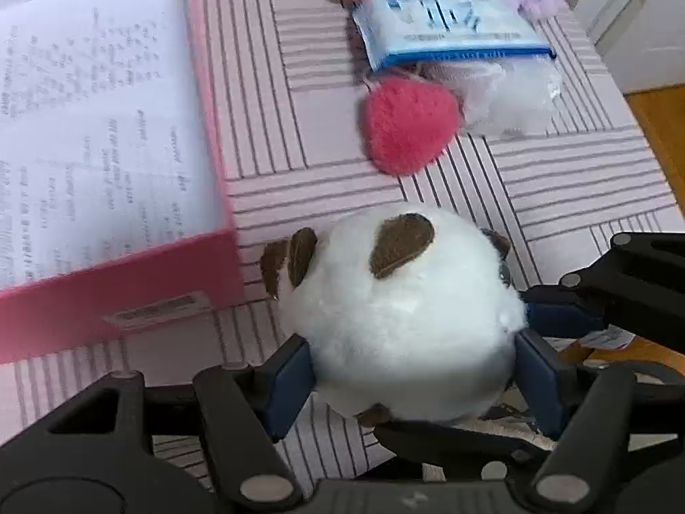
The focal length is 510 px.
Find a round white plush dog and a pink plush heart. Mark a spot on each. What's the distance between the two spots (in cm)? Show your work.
Round white plush dog: at (406, 315), depth ≈ 13.9 cm
Pink plush heart: at (410, 124), depth ≈ 29.6 cm
Difference in the image plane ≈ 8.4 cm
Depth difference = 29.6 - 13.9 = 15.7 cm
Total distance = √(difference in the image plane² + depth difference²) = √(8.4² + 15.7²) = 17.8 cm
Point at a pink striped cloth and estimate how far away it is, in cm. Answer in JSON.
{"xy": [285, 77], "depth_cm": 32.8}
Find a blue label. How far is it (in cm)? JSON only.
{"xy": [454, 36], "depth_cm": 31.1}
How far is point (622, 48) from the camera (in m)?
1.08
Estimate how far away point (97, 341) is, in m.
0.22
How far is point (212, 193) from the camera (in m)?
0.28
